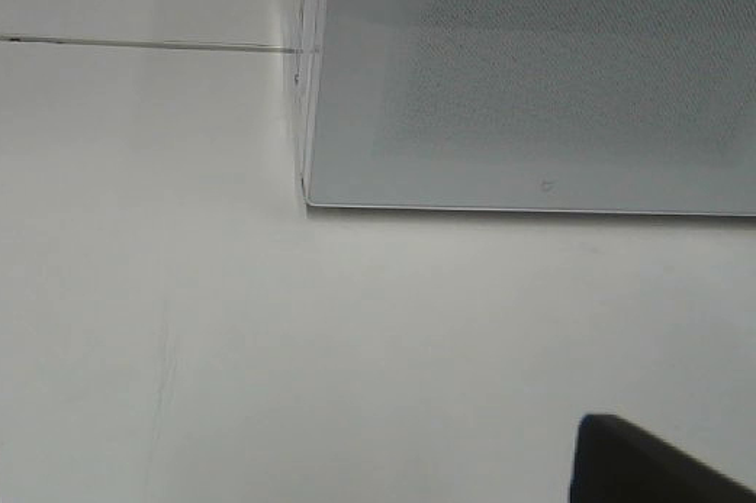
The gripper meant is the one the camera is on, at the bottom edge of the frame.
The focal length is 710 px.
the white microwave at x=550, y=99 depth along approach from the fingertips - 37.2 centimetres
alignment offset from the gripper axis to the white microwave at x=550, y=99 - right by 17.2 centimetres and up by 3.1 centimetres
